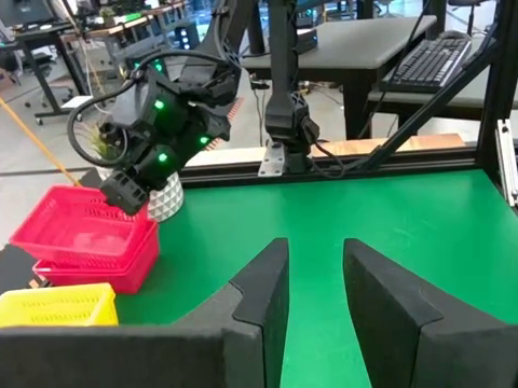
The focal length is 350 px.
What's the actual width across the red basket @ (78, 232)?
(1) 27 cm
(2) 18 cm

2

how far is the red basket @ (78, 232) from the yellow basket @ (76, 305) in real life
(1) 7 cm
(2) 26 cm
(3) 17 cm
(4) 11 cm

3

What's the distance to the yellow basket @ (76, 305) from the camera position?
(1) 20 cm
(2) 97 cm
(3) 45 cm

3

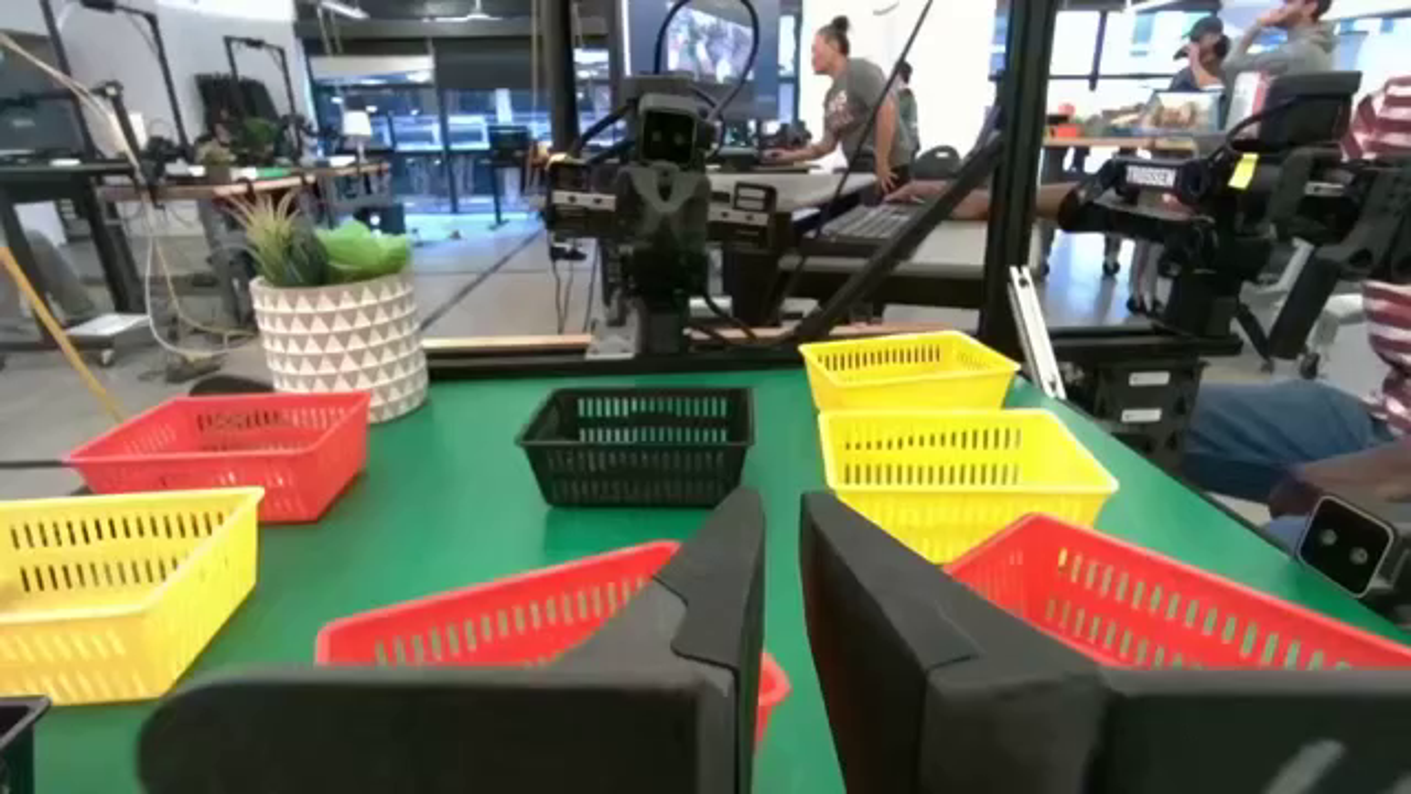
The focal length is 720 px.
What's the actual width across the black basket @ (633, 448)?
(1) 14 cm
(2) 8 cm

1

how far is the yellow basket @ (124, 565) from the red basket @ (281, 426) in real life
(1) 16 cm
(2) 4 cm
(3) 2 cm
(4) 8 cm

1

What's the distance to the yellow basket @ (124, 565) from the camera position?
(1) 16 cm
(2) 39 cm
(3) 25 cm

2

